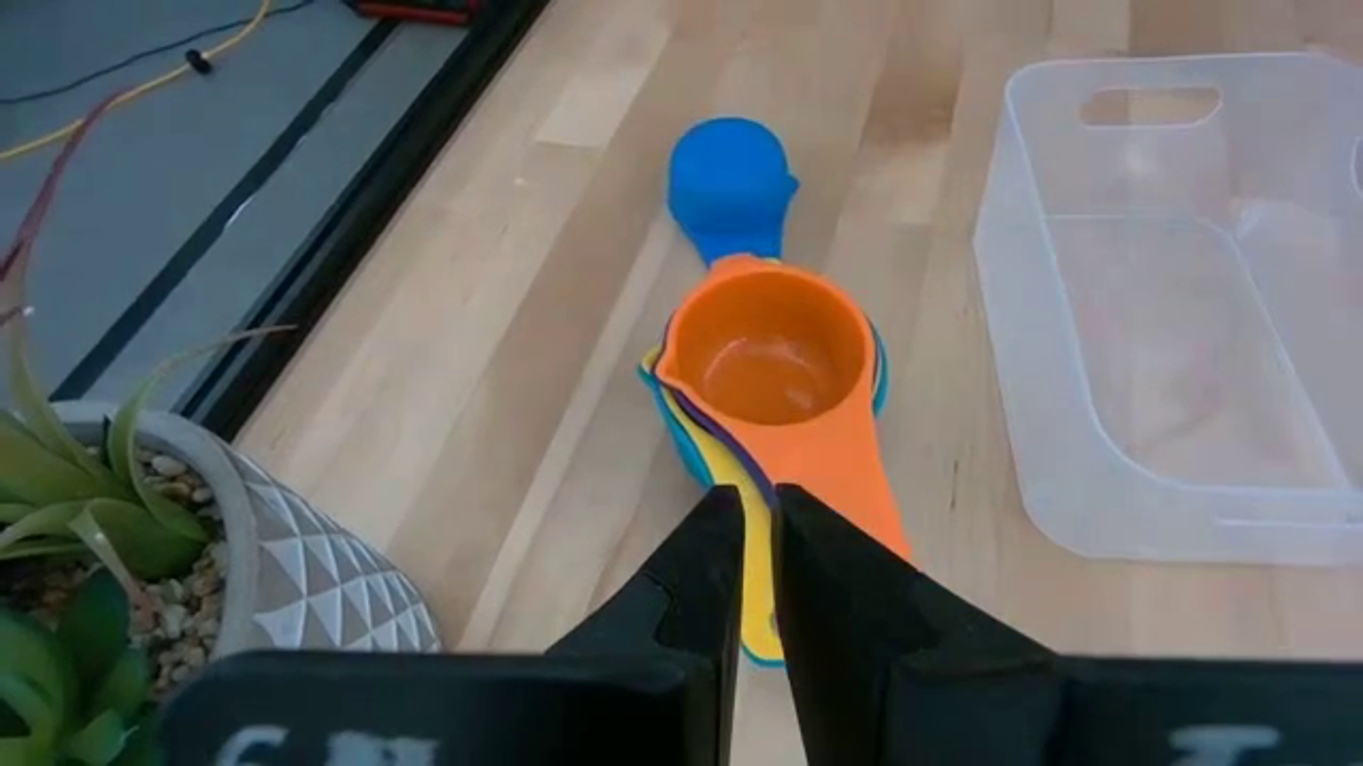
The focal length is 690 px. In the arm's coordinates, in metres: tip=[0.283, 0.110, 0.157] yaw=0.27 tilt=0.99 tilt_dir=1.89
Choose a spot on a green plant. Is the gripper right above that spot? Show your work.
Green plant: pixel (77, 709)
Where the gripper would land: (750, 719)
Offset right in the image ≈ -0.131 m
Offset up in the image ≈ -0.021 m
Image right, in the arm's axes = (cos(yaw), sin(yaw)) = (cos(0.27), sin(0.27)) = (0.964, 0.267)
Image up, in the arm's axes = (-sin(yaw), cos(yaw)) = (-0.267, 0.964)
Move = offset right × image right + offset up × image up = -0.131 × (0.964, 0.267) + (-0.021) × (-0.267, 0.964) = (-0.121, -0.055) m
Target = tip + move = (0.283, 0.110) + (-0.121, -0.055) = (0.162, 0.055) m
Distance to move = √((-0.121)² + (-0.055)²) = 0.133 m
Lined up (within 0.02 m)? 0.133 ≥ 0.02, so no
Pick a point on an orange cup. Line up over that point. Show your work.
Orange cup: pixel (769, 350)
Where the gripper would land: (750, 719)
Offset right in the image ≈ 0.015 m
Offset up in the image ≈ 0.132 m
Image right, in the arm's axes = (cos(yaw), sin(yaw)) = (cos(0.27), sin(0.27)) = (0.964, 0.267)
Image up, in the arm's axes = (-sin(yaw), cos(yaw)) = (-0.267, 0.964)
Move = offset right × image right + offset up × image up = 0.015 × (0.964, 0.267) + 0.132 × (-0.267, 0.964) = (-0.021, 0.131) m
Target = tip + move = (0.283, 0.110) + (-0.021, 0.131) = (0.262, 0.241) m
Distance to move = √((-0.021)² + 0.131²) = 0.133 m
Lined up to begin with (within 0.02 m)? 0.133 ≥ 0.02, so no
